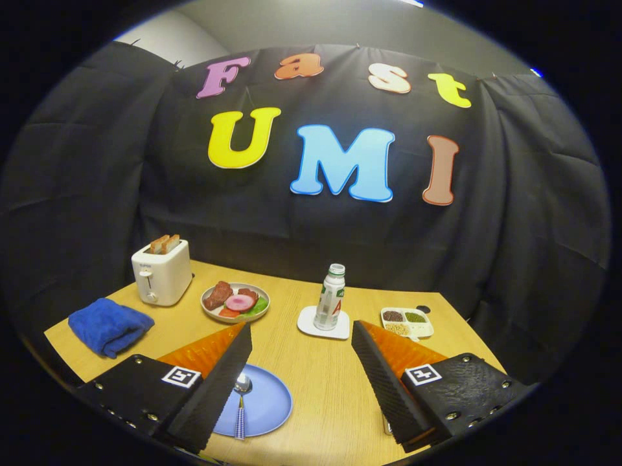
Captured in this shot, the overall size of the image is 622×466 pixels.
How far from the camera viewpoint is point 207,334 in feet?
1.350

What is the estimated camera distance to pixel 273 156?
723 mm

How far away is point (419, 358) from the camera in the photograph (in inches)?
3.01

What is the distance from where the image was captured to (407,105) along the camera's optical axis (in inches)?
24.13

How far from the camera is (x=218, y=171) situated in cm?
76.3

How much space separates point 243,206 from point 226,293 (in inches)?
15.00

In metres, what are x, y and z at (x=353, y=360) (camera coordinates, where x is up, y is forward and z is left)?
(-0.323, 0.383, -0.097)

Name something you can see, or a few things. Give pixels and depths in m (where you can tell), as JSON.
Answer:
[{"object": "white divided tray", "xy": [407, 321], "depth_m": 0.519}, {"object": "spoon", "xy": [241, 401]}, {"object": "small plastic bottle", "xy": [330, 296], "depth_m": 0.470}, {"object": "white square coaster", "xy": [338, 331], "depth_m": 0.490}, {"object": "blue plate", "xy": [266, 404]}, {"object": "folded blue towel", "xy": [109, 325]}]

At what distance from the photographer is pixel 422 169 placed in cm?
65.4

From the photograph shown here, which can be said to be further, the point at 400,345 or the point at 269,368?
the point at 269,368

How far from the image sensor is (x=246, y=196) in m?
0.764

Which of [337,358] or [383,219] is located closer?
[337,358]

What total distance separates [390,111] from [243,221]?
2.449 feet

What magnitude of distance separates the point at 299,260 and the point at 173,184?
700 mm

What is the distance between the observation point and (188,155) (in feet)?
2.519

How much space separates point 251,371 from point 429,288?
72.9 centimetres

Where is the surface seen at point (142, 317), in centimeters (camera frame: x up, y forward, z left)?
(-23.4, 35.8, 41.6)

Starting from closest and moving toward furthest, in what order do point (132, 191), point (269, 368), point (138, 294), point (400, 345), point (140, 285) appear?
1. point (400, 345)
2. point (269, 368)
3. point (140, 285)
4. point (138, 294)
5. point (132, 191)
